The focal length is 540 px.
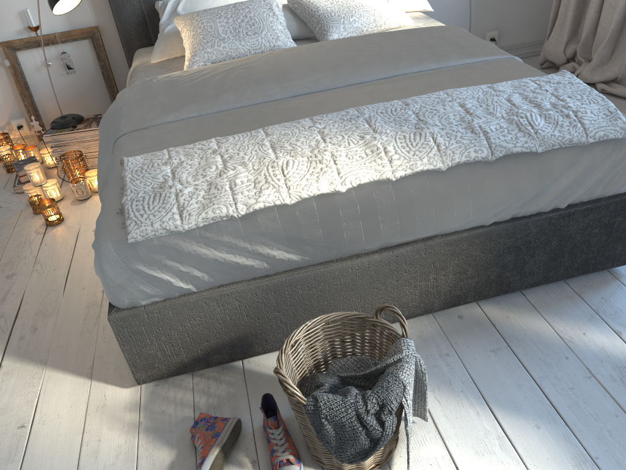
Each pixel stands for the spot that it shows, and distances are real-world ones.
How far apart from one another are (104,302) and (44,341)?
241mm

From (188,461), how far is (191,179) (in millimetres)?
742

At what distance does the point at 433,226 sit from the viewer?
1.48 m

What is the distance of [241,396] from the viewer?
1580 mm

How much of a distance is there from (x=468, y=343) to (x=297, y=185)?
0.73 m

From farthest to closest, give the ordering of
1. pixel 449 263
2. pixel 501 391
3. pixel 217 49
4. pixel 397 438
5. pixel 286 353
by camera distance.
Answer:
pixel 217 49 > pixel 449 263 > pixel 501 391 > pixel 397 438 > pixel 286 353

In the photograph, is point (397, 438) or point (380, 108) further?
point (380, 108)

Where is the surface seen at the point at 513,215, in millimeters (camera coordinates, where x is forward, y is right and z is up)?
(1605, 595, 87)

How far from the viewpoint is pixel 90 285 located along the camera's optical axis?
2108 mm

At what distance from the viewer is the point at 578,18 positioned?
313 cm

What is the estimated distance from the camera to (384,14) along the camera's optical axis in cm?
257

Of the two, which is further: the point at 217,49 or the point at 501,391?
the point at 217,49

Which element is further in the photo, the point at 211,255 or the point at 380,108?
the point at 380,108

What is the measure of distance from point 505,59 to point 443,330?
3.68 feet

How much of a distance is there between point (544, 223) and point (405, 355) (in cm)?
69

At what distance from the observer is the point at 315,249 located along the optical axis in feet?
4.84

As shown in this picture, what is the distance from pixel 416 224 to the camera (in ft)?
4.81

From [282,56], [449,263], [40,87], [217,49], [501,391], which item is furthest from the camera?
[40,87]

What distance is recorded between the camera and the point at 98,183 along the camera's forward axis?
6.68ft

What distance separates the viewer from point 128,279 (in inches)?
55.5

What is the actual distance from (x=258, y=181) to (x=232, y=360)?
0.57 meters

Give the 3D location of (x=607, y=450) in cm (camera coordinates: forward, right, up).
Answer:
(132, 72, -50)

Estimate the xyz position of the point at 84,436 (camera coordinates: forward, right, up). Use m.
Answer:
(1.52, -0.64, -0.54)
